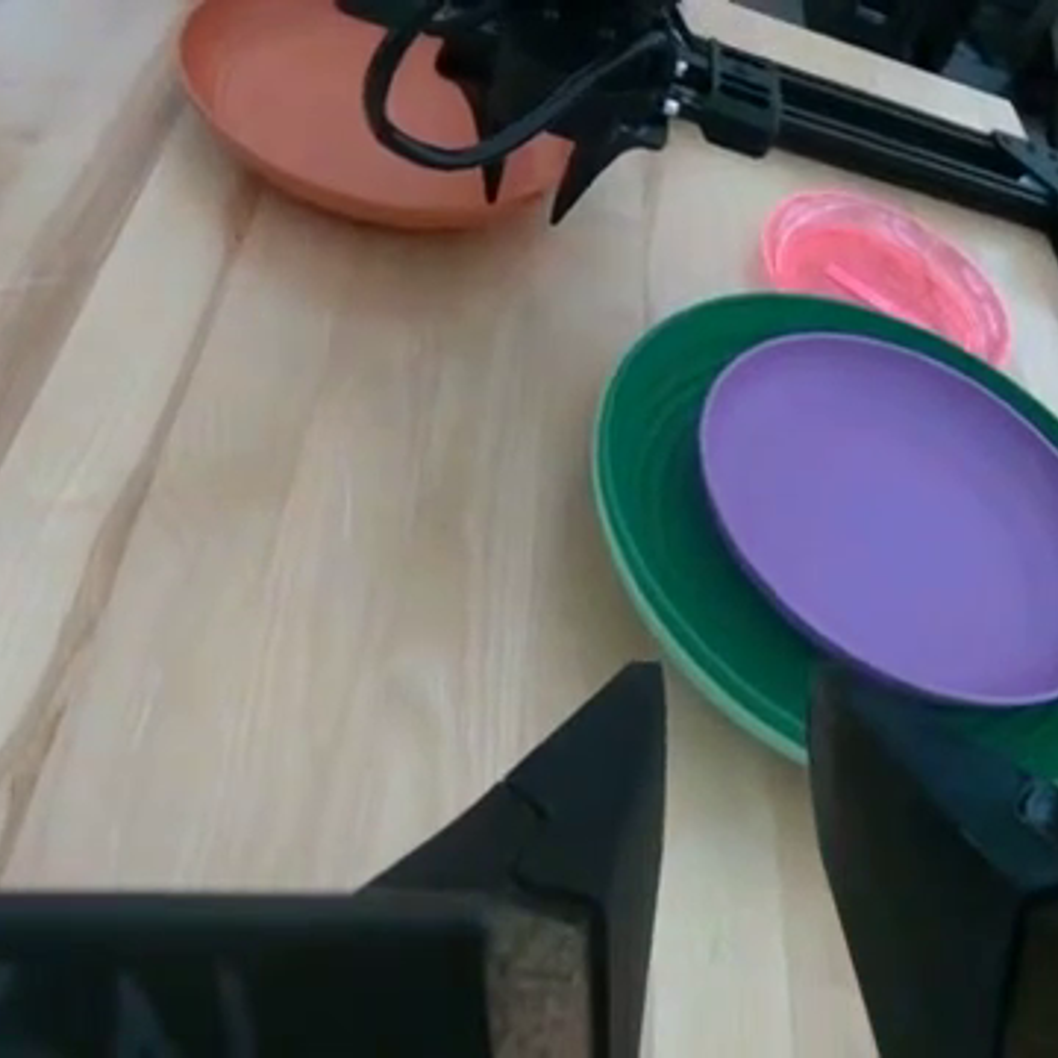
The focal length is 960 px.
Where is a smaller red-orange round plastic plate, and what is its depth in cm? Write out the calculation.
Pixel: (853, 251)
Edge pixels: (767, 223), (1003, 307)
Size in pixels = sqrt((1003 - 767)^2 + (307 - 223)^2) = 251 px
Actual size: about 15.2 cm
Depth = focal length * actual size / size in pixels = 960 * 15.2 / 251 = 58.1 cm
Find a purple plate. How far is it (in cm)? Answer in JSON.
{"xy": [906, 512], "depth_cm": 41.8}
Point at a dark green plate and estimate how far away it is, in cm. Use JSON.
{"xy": [736, 648], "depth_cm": 32.4}
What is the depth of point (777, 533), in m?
0.385
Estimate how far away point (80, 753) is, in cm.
28.0
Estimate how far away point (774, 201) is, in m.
0.573
